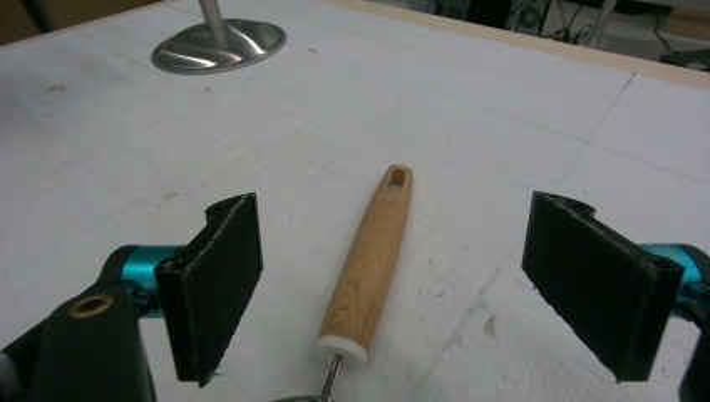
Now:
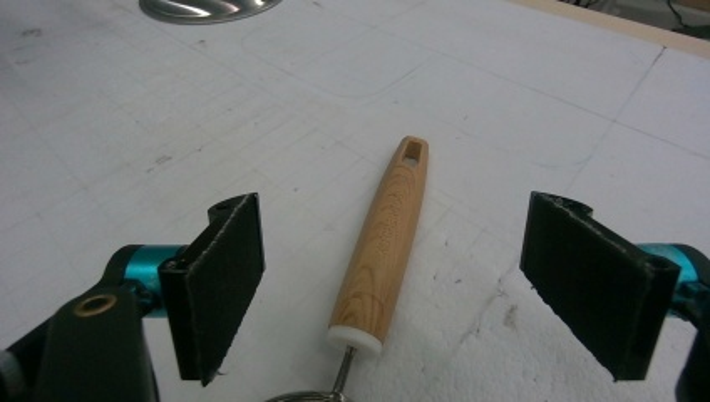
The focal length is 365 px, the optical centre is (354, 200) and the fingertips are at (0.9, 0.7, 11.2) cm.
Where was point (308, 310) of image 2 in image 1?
[301, 326]
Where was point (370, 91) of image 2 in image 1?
[360, 126]
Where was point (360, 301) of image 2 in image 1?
[346, 313]
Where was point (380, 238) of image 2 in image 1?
[366, 256]
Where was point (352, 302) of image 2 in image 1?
[339, 313]
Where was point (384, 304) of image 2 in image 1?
[368, 315]
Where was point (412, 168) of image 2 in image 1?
[396, 193]
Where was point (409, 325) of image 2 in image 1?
[395, 337]
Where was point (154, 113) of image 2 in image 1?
[163, 154]
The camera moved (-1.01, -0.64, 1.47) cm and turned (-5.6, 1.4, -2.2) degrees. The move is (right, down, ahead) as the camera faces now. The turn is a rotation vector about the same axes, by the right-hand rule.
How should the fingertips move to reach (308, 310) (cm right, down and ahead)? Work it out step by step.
Same point in image 1: (301, 326)
Lens distortion: small
Without the rotation = (301, 326) rotated by (5.6, -1.4, 2.2) degrees = (289, 285)
Parallax in y = 285 - 310 = -25 px
Pixels from centre = 285 - 200 = 85 px
Depth = (focal length * move down - pixels from centre * move ahead) / parallax = (365 * (-0.64) - 85 * 1.47) / (-25) = (-233.6 - 124.95) / (-25) = -358.55 / (-25) = 14.3 cm
Right of the camera = (x - centre x) * depth / focal length = (308 - 354) * 14.3 / 365 = -1.8 cm
Down from the camera = (y - centre y) * depth / focal length = (310 - 200) * 14.3 / 365 = 4.3 cm
Offset = (right, down, depth) - fingertips = (-1.8, 4.3, 14.3) - (0.9, 0.7, 11.2) = (-2.7, 3.6, 3.1) cm
Between the fingers? no
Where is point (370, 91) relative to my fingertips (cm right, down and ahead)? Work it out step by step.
Same point in image 1: (360, 126)
Lens distortion: small
Without the rotation = (360, 126) rotated by (5.6, -1.4, 2.2) degrees = (355, 88)
Parallax in x = 355 - 370 = -15 px
Pixels from centre = 355 - 354 = 1 px
Depth = (focal length * move right - pixels from centre * move ahead) / parallax = (365 * (-1.01) - 1 * 1.47) / (-15) = (-368.65 - 1.47) / (-15) = -370.12 / (-15) = 24.7 cm
Right of the camera = (x - centre x) * depth / focal length = (370 - 354) * 24.7 / 365 = 1.1 cm
Down from the camera = (y - centre y) * depth / focal length = (91 - 200) * 24.7 / 365 = -7.4 cm
Offset = (right, down, depth) - fingertips = (1.1, -7.4, 24.7) - (0.9, 0.7, 11.2) = (0.2, -8.1, 13.5) cm
Between the fingers? no
